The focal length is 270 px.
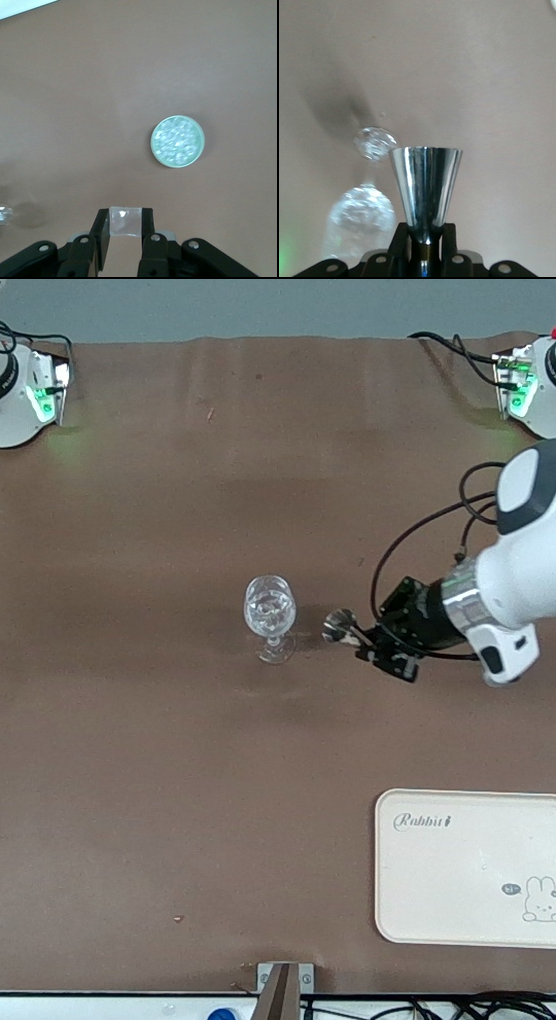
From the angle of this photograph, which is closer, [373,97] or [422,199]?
[422,199]

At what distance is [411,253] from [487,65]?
0.877ft

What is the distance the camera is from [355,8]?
30.7cm

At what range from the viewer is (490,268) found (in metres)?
0.109

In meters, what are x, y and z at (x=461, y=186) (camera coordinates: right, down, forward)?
(0.082, 0.089, 0.498)

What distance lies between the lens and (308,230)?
23.72 inches

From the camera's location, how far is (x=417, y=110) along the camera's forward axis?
0.391 metres

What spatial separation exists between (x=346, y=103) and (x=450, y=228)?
283 mm

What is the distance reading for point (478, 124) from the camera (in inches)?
15.84

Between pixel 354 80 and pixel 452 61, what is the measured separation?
12.9cm

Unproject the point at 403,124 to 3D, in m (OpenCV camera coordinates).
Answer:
(-0.020, -0.020, 0.408)

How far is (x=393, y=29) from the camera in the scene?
31.9 centimetres

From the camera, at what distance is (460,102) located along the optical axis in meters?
0.379

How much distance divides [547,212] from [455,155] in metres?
0.500

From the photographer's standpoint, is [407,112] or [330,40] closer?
[330,40]

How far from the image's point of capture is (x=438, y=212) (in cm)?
13.9

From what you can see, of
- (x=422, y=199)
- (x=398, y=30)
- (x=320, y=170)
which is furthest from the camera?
(x=320, y=170)

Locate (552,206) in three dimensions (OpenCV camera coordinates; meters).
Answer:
(0.275, 0.140, 0.532)

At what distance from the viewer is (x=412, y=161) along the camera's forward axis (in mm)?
135

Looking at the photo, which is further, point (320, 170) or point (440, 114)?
point (320, 170)

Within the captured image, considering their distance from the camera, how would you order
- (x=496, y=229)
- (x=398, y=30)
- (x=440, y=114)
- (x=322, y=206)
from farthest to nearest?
(x=496, y=229) > (x=322, y=206) > (x=440, y=114) > (x=398, y=30)

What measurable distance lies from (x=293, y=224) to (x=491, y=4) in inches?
21.72
